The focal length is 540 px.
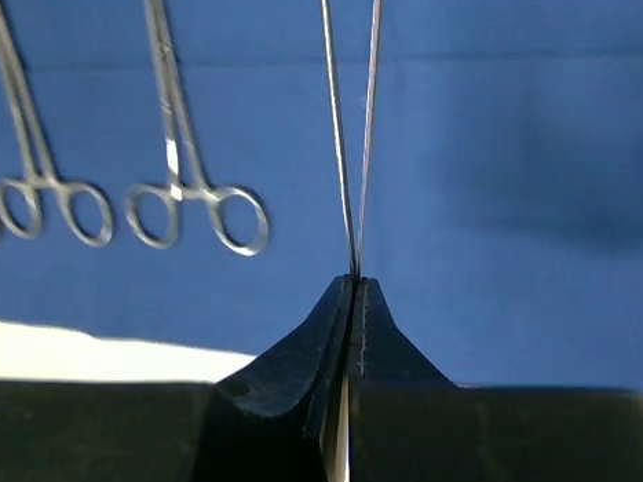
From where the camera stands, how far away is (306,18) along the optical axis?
0.182 m

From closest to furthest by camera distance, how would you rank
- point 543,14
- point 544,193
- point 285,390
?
point 285,390
point 543,14
point 544,193

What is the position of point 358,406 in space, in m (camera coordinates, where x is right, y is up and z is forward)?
(0.002, -0.010, 0.033)

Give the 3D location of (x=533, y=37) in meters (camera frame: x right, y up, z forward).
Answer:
(0.065, 0.062, 0.158)

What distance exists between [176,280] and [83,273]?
5.3 centimetres

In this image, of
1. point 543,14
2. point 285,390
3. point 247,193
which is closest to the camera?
point 285,390

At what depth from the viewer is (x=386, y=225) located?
0.203 m

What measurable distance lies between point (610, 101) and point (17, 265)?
0.280 metres

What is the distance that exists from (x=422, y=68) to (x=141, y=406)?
161mm

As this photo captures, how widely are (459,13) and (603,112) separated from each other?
55 millimetres

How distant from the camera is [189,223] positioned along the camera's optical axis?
23.6cm

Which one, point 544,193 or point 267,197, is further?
point 267,197

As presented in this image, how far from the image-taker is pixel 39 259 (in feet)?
0.916

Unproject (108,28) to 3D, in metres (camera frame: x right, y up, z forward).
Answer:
(-0.081, 0.081, 0.211)

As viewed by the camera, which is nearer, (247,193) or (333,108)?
(333,108)

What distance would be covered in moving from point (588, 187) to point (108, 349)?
0.801 feet

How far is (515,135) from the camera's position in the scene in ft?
0.565

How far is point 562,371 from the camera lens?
20.2cm

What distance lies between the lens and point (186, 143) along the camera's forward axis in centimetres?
21.9

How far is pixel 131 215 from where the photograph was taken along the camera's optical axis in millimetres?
245

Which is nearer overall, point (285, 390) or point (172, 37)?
point (285, 390)

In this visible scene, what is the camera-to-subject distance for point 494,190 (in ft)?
0.598

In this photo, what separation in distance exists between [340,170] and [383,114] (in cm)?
2.6
